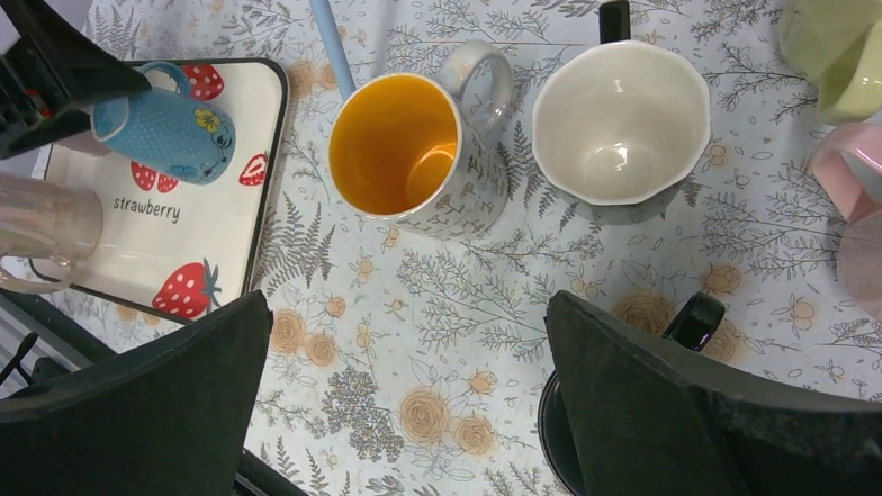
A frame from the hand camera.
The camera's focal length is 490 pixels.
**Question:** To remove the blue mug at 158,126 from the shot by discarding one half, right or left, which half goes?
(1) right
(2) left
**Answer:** 2

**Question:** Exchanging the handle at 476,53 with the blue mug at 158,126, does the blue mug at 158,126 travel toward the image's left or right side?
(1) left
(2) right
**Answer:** 2

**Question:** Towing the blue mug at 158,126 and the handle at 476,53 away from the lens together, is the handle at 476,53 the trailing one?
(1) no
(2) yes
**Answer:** 2

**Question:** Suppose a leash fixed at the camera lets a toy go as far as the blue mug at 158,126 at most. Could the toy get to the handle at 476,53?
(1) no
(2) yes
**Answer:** 2

